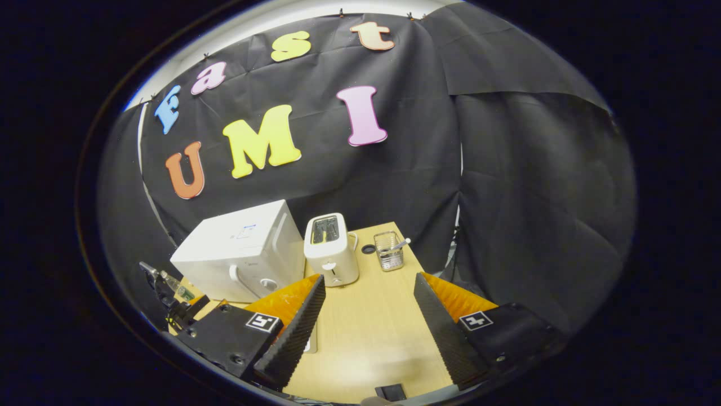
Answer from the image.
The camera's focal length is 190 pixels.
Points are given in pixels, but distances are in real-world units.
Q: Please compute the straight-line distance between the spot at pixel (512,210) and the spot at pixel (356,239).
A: 69.0 cm
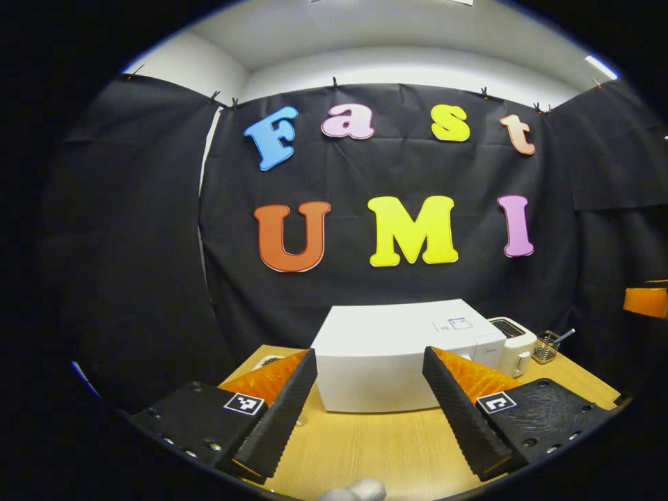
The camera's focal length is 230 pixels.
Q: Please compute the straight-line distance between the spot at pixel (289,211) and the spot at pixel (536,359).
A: 102.3 cm
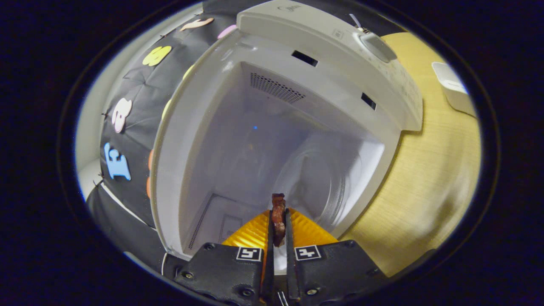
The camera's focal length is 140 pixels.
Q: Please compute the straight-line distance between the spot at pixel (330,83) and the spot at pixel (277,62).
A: 4.9 cm
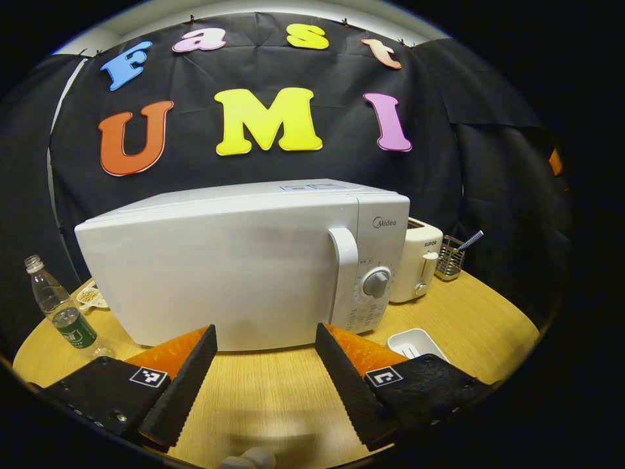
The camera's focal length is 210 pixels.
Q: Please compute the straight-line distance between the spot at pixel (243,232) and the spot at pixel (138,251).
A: 10.8 cm
